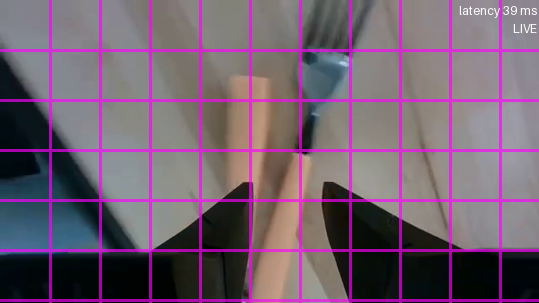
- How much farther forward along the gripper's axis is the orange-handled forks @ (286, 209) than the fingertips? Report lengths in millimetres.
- The orange-handled forks @ (286, 209) are 36 millimetres ahead.
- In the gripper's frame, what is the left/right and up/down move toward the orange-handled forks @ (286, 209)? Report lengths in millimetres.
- I'd say 1 millimetre to the left and 29 millimetres down.
